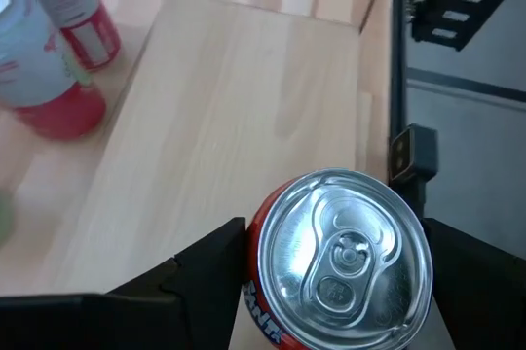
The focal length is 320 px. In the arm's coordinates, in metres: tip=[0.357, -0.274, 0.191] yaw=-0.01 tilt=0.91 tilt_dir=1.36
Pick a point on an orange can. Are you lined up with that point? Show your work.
Orange can: at (337, 262)
Spot straight below the gripper: (334, 234)
Offset right in the image ~ -0.002 m
Offset up in the image ~ -0.013 m
Image right, in the arm's axes = (cos(yaw), sin(yaw)) = (cos(-0.01), sin(-0.01)) = (1.000, -0.010)
Image up, in the arm's axes = (-sin(yaw), cos(yaw)) = (0.010, 1.000)
Move = offset right * image right + offset up * image up = -0.002 * (1.000, -0.010) + (-0.013) * (0.010, 1.000) = (-0.002, -0.013) m
New position = tip + move = (0.357, -0.274) + (-0.002, -0.013) = (0.355, -0.287) m
Distance to move = sqrt((-0.002)**2 + (-0.013)**2) = 0.013 m
Lined up (within 0.02 m)? 0.013 < 0.02, so yes
